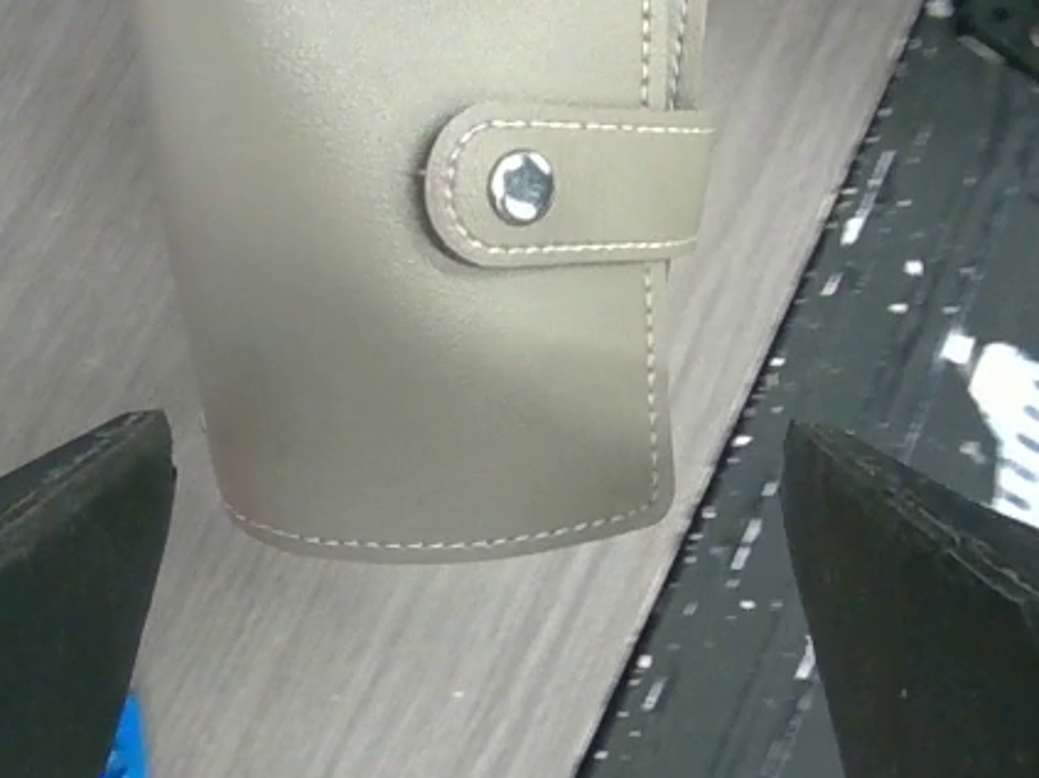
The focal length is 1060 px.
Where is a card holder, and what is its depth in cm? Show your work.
Location: (428, 131)
Endpoints: (152, 155), (706, 176)
Size in pixels = √((706 − 152)² + (176 − 155)²) = 554 px
Actual size ≈ 7.6 cm
Depth = focal length × actual size / size in pixels = 1060 × 7.6 / 554 = 14.5 cm
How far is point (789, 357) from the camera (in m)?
0.377
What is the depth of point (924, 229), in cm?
39.5
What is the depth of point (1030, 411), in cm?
40.0
